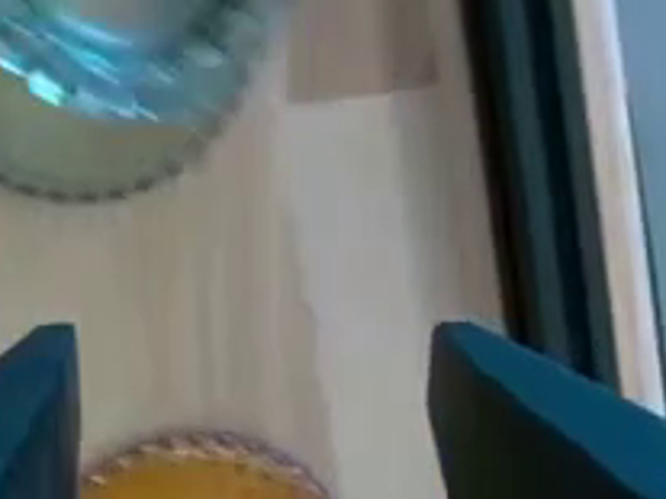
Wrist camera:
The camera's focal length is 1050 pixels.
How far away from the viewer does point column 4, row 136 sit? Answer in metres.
Looks like 0.187 m.
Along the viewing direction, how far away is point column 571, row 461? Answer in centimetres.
It's about 8.0 cm away.
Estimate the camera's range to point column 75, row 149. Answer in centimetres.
It's roughly 19.0 cm from the lens.
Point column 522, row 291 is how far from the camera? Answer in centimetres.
It's about 27.6 cm away.
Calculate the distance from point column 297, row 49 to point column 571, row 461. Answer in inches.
About 7.4 in, straight-line.
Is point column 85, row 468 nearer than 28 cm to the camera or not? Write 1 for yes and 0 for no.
1
